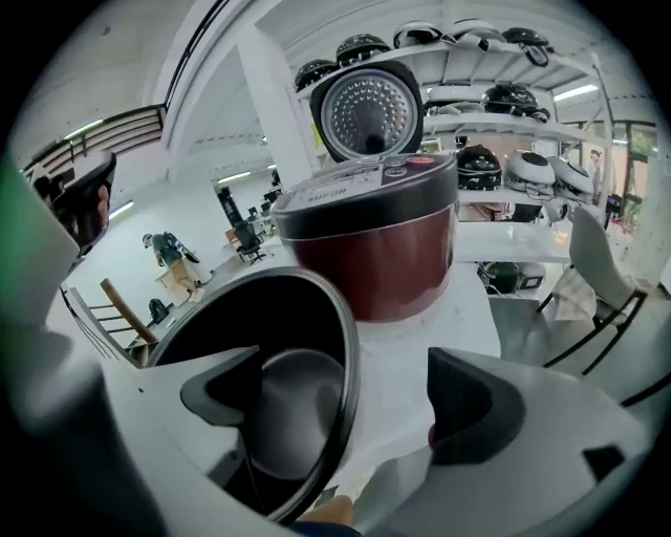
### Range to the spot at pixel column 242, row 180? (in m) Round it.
4.64 meters from the camera.

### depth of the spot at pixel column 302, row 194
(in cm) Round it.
Looks like 14 centimeters.

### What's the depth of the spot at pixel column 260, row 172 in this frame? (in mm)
Depth: 4979 millimeters.

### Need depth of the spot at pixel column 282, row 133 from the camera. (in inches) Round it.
32 inches, roughly.

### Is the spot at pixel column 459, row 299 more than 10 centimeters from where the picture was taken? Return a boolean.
True

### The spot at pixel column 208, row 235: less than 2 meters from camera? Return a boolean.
False

